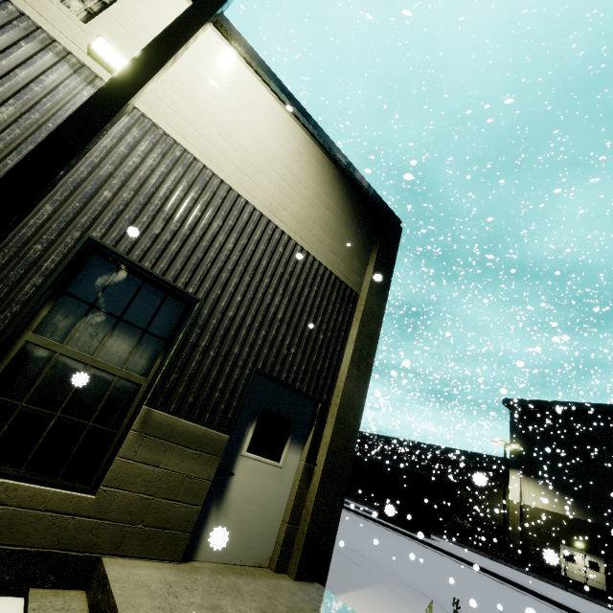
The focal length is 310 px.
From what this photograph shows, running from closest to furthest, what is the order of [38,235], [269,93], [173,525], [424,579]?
[38,235], [173,525], [269,93], [424,579]

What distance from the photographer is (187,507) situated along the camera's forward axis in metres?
3.87

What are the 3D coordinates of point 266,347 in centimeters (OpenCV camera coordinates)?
(-65, 66, 500)

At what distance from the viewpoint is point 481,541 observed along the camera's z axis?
3117 cm

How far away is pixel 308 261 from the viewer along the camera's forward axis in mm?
5926

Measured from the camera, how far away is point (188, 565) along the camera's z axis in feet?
12.3

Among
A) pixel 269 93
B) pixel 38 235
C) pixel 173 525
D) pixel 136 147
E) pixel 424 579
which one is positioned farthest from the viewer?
pixel 424 579

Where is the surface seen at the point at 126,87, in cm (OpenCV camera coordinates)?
(-142, -173, 243)

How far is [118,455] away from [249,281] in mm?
2859

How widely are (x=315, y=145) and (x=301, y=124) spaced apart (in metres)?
0.50

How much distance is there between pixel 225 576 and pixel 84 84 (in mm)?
6437

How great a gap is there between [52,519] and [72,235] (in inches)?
118

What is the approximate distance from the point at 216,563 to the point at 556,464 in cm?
4042

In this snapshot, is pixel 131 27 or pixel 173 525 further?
pixel 131 27

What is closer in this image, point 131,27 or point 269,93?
point 131,27

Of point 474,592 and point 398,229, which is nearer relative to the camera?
point 398,229

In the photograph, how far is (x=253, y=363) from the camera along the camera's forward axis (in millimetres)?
4793

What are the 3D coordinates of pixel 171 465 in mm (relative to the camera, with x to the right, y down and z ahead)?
(-1681, 1992, 3828)

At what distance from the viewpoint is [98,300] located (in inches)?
147

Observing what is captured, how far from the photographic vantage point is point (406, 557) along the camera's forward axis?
12117 mm

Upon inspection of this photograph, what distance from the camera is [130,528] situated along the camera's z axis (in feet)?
11.3

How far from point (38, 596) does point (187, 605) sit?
1350mm

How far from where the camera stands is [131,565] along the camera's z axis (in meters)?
3.30
